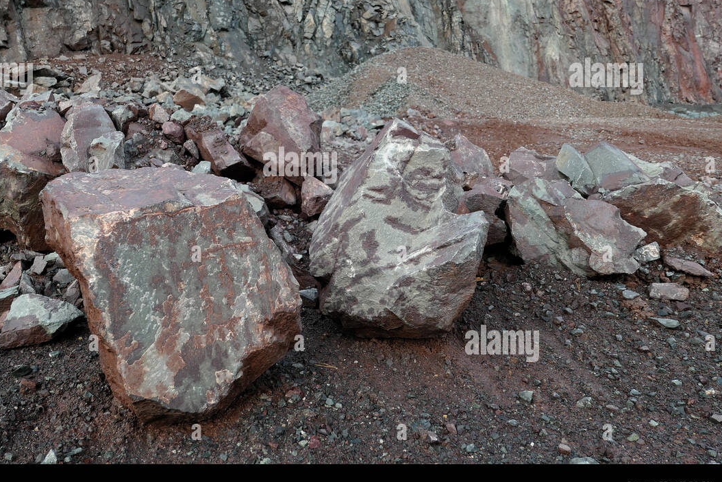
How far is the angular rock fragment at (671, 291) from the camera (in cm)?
424.2
